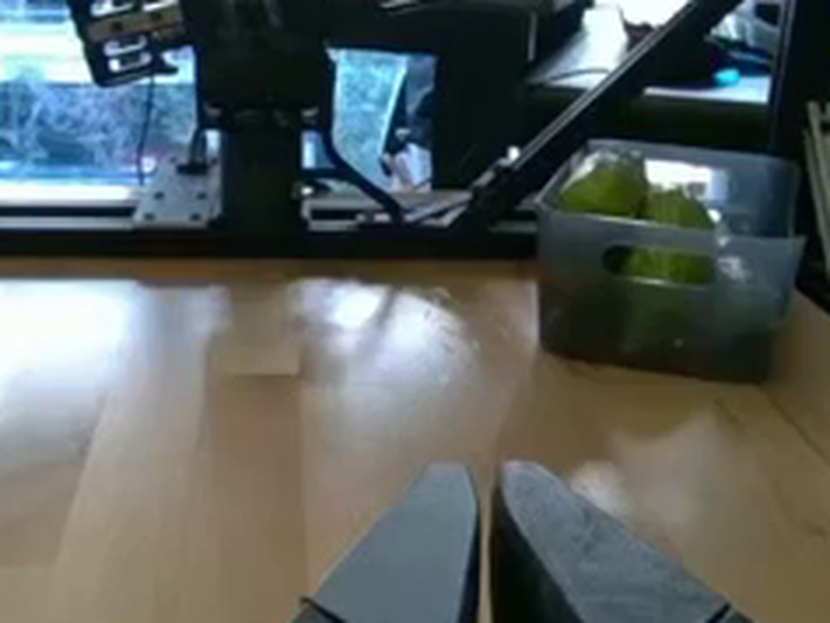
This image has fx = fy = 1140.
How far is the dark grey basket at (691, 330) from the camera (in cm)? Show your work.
Physical size ≈ 13.0 cm
Edges: (540, 247), (794, 273)
Size in the image = √((794 - 540)² + (273 - 247)²) = 255 px
Depth = focal length × physical size / size in the image = 1140 × 13.0 / 255 = 58.1 cm
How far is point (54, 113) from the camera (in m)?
3.447
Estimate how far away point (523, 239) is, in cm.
78.8
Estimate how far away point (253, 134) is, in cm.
74.0
